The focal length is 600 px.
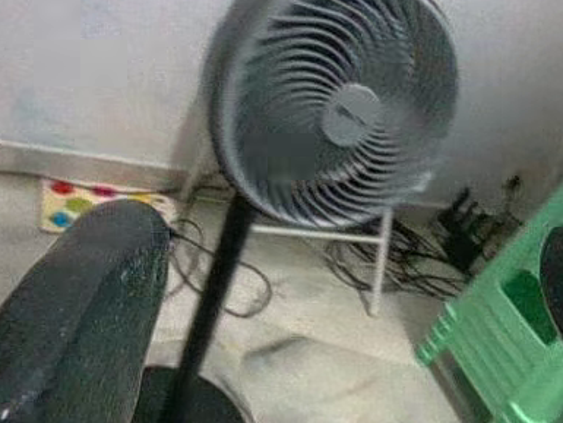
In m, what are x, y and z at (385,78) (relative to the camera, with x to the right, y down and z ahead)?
(0.099, -0.126, 0.560)

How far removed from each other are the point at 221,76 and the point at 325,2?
0.110m

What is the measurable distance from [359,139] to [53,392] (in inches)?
20.67

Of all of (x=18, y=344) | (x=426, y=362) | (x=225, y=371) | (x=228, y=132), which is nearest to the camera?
(x=18, y=344)

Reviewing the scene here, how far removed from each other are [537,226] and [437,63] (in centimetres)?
69.0

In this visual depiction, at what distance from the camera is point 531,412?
1.070 meters

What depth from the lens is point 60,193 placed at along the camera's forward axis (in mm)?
1354

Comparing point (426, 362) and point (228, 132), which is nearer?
point (228, 132)

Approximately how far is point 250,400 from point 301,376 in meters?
0.131

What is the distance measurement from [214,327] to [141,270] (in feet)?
2.496

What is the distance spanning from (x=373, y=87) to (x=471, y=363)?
0.832 metres

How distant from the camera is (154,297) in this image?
94mm

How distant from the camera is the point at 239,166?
54.9 centimetres

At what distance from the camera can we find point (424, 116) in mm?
593

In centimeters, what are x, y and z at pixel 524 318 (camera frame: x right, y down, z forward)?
(46.8, 20.6, 112.3)

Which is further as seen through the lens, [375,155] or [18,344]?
[375,155]

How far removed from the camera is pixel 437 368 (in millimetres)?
1335

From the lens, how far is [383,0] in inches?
20.75

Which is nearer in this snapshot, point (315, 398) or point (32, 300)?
point (32, 300)

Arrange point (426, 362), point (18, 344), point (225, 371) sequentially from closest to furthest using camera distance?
point (18, 344) < point (225, 371) < point (426, 362)

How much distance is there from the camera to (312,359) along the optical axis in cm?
121.5

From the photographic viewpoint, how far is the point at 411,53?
1.834ft

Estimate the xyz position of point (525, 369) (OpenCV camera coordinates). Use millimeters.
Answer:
(459, 297, 1094)
